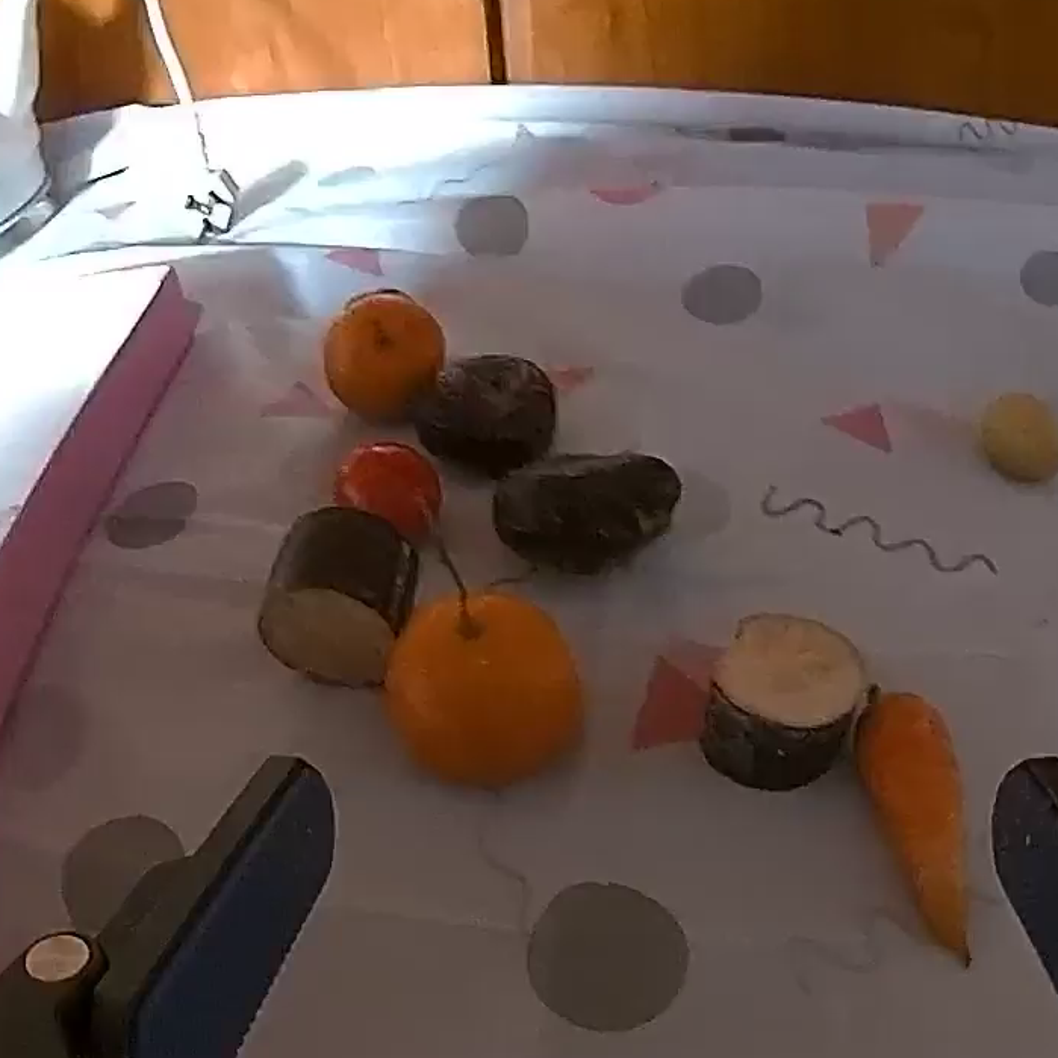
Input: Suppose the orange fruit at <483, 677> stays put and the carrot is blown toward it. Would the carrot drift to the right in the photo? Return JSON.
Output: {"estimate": "no"}
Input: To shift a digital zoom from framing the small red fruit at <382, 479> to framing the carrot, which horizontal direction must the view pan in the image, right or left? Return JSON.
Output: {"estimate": "right"}
